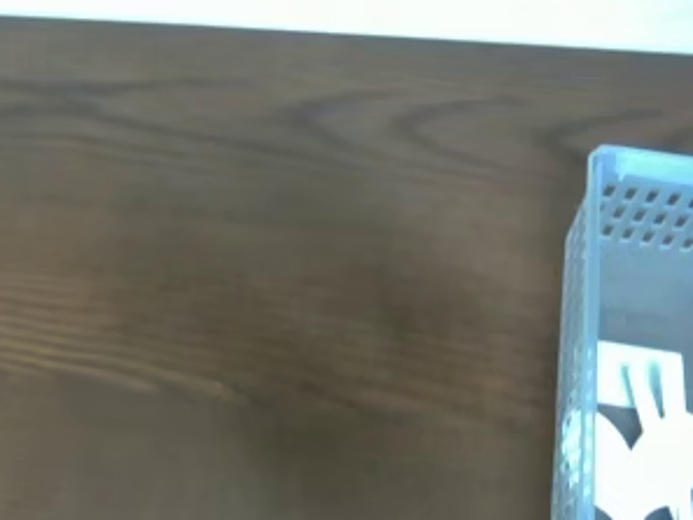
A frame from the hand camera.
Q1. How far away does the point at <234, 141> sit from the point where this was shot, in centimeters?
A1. 62 centimeters

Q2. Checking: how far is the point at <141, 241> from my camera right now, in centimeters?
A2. 56 centimeters

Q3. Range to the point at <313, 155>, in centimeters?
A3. 61 centimeters

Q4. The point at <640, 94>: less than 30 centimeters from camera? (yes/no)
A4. no

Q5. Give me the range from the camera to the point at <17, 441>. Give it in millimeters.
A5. 469 millimeters

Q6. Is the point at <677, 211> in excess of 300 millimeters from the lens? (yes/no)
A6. yes

